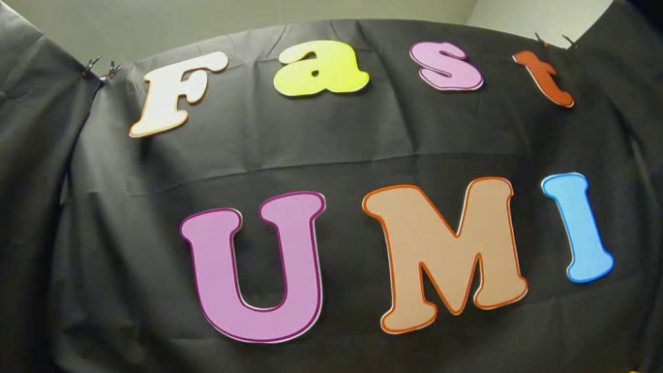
the black cloth wall located at (345, 337) distance to camera (centimetres)	48.1
straight-line distance the black cloth wall located at (345, 337) to pixel (526, 251) (centimetres)	41.7
pixel (399, 149) depth (centimetres)	61.8
pixel (325, 321) camera range (centimetres)	49.0
3D dist pixel (102, 260) to pixel (399, 149) (centimetres)	71.1
pixel (526, 251) depth estimate (centimetres)	53.7
